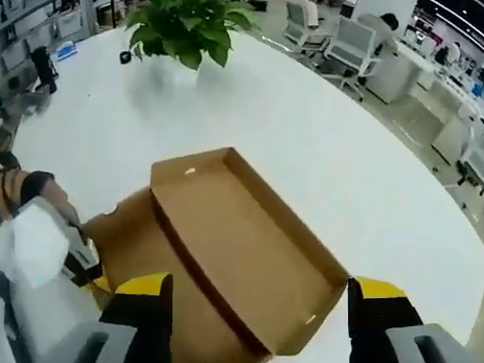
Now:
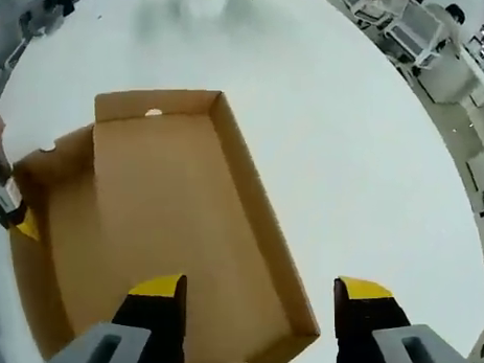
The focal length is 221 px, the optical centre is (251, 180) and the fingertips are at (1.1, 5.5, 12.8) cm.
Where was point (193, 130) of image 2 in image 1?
[220, 178]
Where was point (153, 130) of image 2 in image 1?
[194, 183]
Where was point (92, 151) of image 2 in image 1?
[157, 207]
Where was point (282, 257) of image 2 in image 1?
[313, 243]
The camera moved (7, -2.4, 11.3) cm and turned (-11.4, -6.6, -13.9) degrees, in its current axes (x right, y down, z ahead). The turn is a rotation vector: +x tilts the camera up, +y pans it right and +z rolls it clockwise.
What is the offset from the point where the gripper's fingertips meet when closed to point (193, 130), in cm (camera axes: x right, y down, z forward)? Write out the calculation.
Same point in image 1: (220, 178)
Lens distortion: small
With the camera's turn undone = (220, 178) rotated by (11.4, 6.6, 13.9) degrees = (252, 129)
Parallax in x = 252 - 193 = 59 px
Pixels from centre = 252 - 251 = 1 px
Depth = (focal length * move right - pixels from centre * move ahead) / parallax = (221 * 7 - 1 * 11.3) / 59 = (1547 - 11.3) / 59 = 1535.7 / 59 = 26.0 cm
Right of the camera: about -7.1 cm
Down from the camera: about -6.2 cm
From the fingertips = (right, down, depth) - fingertips = (-7.1, -6.2, 26.0) - (1.1, 5.5, 12.8) = (-8.2, -11.7, 13.2) cm
Between the fingers? no
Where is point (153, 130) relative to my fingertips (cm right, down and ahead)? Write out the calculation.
Same point in image 1: (194, 183)
Lens distortion: too large to triangulate
Depth by eye: about 22.6 cm
Right of the camera: about -11.1 cm
Down from the camera: about -5.7 cm
From the fingertips = (right, down, depth) - fingertips = (-11.1, -5.7, 22.6) - (1.1, 5.5, 12.8) = (-12.2, -11.2, 9.8) cm
Between the fingers? no
